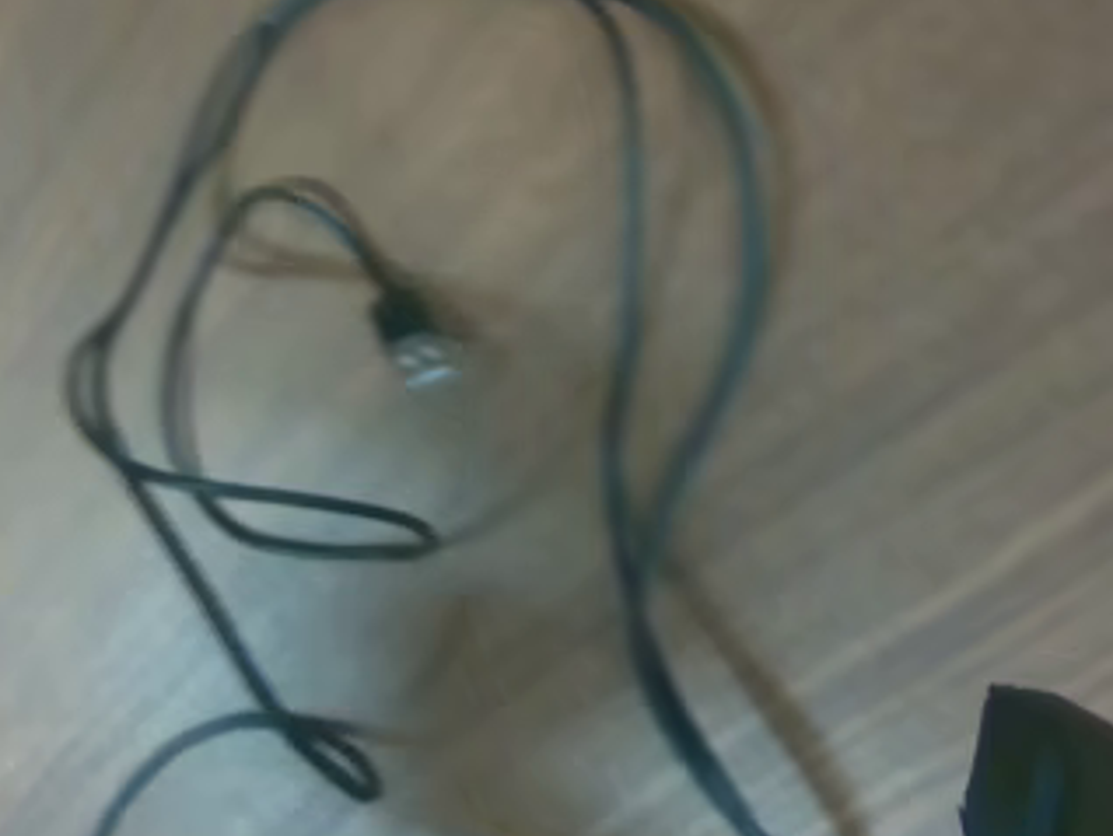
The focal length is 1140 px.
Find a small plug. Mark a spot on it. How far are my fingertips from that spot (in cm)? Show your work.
Where the fingertips would meet: pixel (448, 743), depth: about 9.5 cm
Small plug: pixel (418, 348), depth: about 30.0 cm
Ahead = object depth - fingertip depth = 30.0 - 9.5 = 20.5 cm
Right of the fingertips: about -0.8 cm
Down from the fingertips: about -2.9 cm
Straight-line distance = sqrt(ahead^2 + right^2 + down^2) = sqrt(20.5^2 + (-0.8)^2 + (-2.9)^2) = 20.7 cm
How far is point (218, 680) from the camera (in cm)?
34.6
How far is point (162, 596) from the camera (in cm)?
36.0
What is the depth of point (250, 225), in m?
0.337
